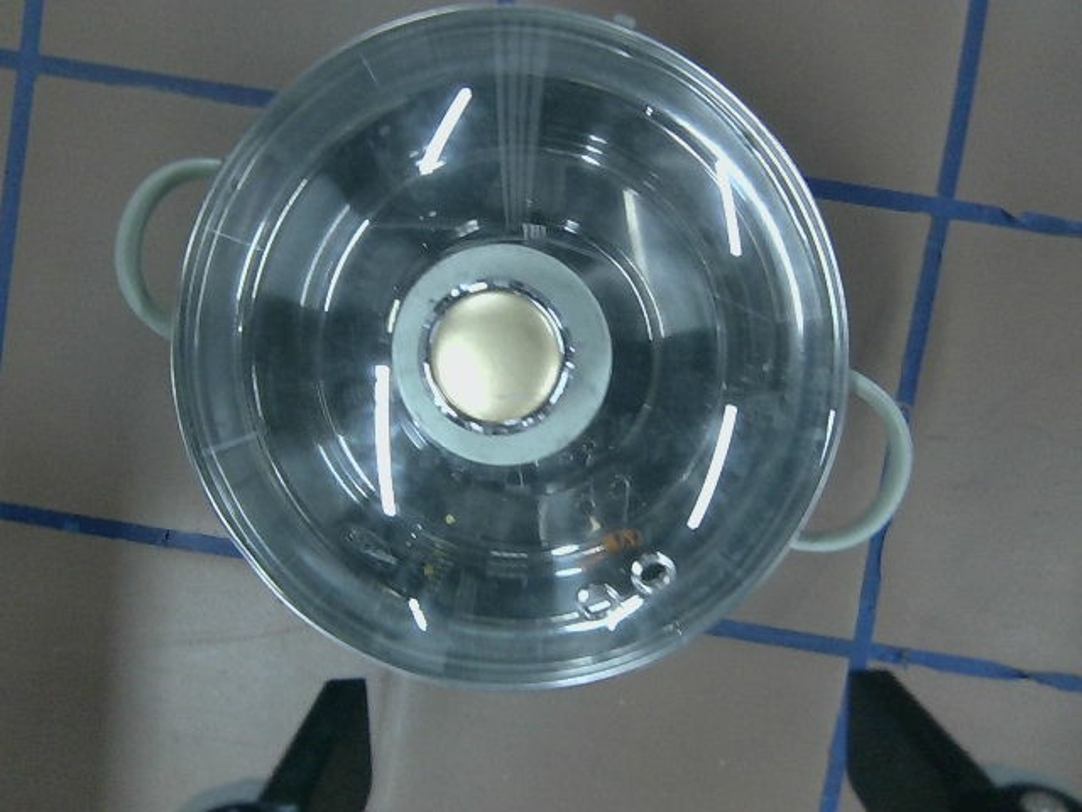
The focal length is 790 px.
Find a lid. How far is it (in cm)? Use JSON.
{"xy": [509, 345], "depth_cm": 22.2}
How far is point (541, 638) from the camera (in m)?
0.293
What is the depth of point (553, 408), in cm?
24.4
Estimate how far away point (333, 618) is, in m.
0.288
